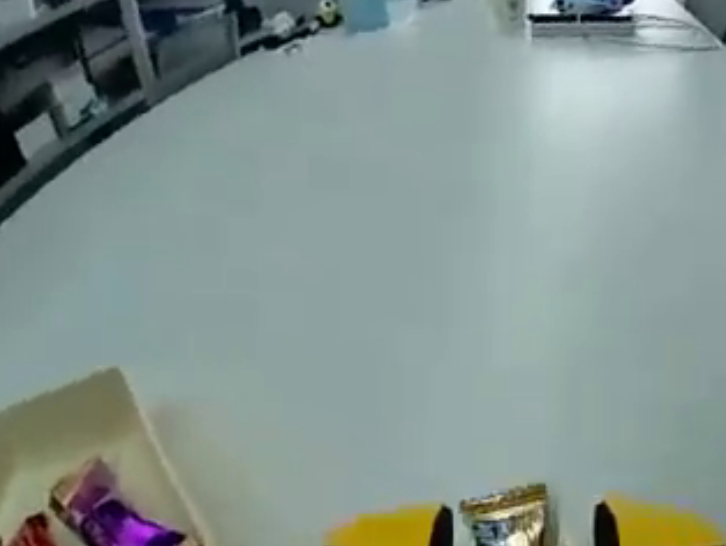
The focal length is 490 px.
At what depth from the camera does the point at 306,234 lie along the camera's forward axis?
31.8 centimetres

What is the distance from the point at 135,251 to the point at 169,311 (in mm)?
130

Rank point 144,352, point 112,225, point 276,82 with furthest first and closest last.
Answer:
1. point 276,82
2. point 112,225
3. point 144,352

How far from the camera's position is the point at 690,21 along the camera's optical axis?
661 millimetres

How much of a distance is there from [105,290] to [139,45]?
209.9cm

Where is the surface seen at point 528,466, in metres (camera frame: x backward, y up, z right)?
(-0.147, -0.065, 0.052)

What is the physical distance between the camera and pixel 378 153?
1.307ft

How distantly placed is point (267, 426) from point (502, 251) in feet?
0.476

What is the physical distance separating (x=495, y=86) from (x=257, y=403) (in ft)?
1.365

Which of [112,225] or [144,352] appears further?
[112,225]

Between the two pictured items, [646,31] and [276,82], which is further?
[276,82]

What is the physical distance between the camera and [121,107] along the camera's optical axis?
1984 millimetres

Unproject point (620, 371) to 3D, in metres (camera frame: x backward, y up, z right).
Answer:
(-0.164, -0.038, 0.096)

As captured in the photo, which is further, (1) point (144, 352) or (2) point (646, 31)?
(2) point (646, 31)

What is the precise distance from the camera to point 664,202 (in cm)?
24.2

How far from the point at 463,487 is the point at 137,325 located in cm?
23.7

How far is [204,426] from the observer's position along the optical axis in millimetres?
209

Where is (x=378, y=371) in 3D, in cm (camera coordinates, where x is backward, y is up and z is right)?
(-20.5, -4.1, 0.6)

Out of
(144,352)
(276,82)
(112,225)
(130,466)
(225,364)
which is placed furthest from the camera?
(276,82)

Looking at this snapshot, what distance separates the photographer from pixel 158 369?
0.832 feet

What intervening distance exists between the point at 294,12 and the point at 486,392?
2.762m

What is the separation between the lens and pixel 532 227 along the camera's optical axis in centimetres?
25.6

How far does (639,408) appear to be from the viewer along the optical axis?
5.86 inches
